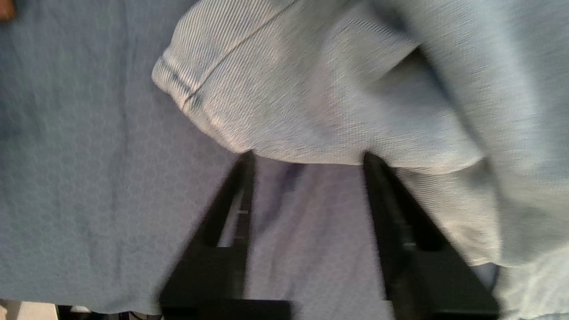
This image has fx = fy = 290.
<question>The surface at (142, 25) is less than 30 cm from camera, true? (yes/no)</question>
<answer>Yes.</answer>
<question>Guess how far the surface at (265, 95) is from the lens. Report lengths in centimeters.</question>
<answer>Roughly 11.4 cm.</answer>
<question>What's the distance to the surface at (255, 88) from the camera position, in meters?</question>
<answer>Roughly 0.113 m.</answer>
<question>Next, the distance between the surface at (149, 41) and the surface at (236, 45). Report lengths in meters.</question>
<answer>Roughly 0.060 m.</answer>
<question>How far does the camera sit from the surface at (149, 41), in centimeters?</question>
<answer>Roughly 13.9 cm.</answer>
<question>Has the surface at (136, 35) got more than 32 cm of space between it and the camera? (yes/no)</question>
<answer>No.</answer>
